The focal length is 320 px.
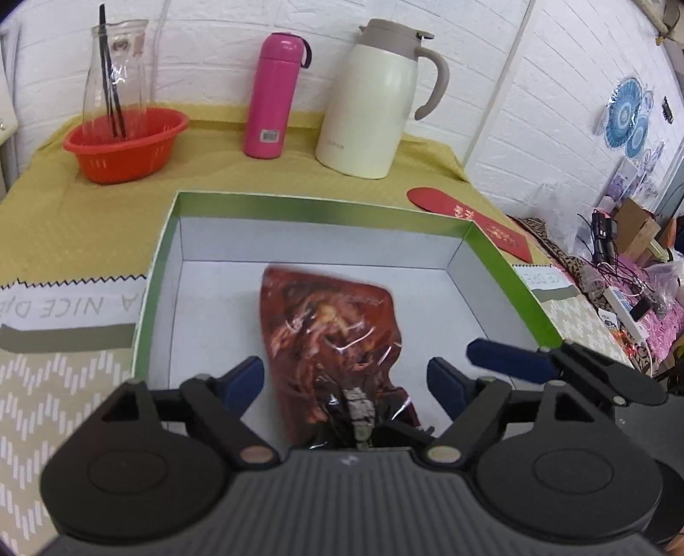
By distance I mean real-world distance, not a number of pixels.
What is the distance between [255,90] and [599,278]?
0.939 metres

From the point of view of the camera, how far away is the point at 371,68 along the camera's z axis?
15.11 inches

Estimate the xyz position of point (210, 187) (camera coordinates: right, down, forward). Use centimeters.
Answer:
(-17.3, -11.8, 35.0)

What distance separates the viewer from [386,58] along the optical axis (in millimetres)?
372

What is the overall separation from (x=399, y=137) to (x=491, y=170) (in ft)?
1.265

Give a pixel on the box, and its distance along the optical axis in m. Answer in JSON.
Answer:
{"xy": [492, 257], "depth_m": 0.284}

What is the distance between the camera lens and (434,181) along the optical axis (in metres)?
0.571

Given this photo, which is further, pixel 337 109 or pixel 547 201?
pixel 547 201

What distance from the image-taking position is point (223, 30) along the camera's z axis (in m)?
0.339

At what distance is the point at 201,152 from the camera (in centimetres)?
41.0

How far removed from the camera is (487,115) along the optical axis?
60.5 cm

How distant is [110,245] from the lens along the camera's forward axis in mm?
234

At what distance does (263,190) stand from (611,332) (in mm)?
743

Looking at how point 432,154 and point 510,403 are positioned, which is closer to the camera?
point 510,403

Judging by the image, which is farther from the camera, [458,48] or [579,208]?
[579,208]

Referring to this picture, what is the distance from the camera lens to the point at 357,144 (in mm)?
456

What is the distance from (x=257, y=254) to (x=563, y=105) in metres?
0.896

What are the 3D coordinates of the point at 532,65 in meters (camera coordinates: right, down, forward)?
(0.425, -0.517, 0.526)
